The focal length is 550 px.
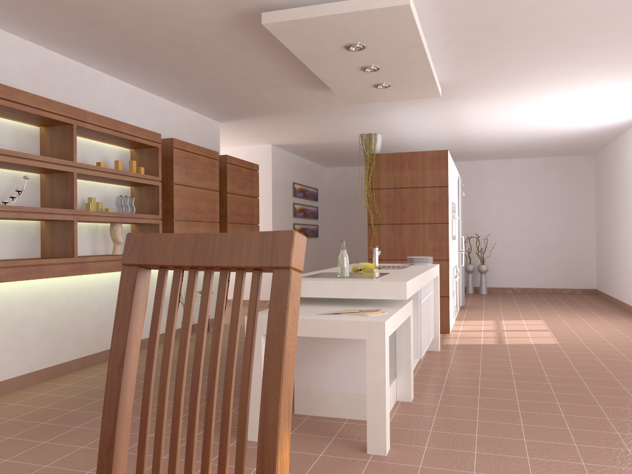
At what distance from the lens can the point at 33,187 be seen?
3901 millimetres

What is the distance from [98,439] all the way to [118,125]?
8.13ft

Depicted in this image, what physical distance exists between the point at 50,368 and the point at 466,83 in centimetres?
432

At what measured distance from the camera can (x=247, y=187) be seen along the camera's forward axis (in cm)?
666

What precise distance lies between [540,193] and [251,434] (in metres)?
8.67

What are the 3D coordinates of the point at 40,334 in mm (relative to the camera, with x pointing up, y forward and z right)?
(-718, 4046, -2037)

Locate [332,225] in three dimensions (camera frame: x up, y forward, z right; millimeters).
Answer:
(235, 11243, 336)

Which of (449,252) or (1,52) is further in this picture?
(449,252)

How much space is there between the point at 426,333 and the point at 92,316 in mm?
2764

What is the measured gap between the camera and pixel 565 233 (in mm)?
9922

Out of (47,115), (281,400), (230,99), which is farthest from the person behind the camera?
(230,99)

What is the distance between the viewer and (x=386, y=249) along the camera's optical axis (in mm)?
6151

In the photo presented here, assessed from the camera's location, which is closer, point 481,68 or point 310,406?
point 310,406

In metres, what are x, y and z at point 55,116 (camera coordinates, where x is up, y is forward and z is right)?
(0.82, 3.71, -1.77)

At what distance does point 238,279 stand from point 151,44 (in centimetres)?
372

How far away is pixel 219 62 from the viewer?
4489 mm

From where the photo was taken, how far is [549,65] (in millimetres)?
4651

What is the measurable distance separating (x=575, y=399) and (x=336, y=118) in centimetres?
420

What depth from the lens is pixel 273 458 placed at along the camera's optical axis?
2.41ft

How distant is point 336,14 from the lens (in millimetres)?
3204

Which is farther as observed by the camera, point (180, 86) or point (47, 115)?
point (180, 86)

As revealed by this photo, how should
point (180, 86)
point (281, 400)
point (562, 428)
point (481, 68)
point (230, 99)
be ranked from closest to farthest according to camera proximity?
point (281, 400) → point (562, 428) → point (481, 68) → point (180, 86) → point (230, 99)

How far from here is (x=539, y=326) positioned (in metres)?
6.35
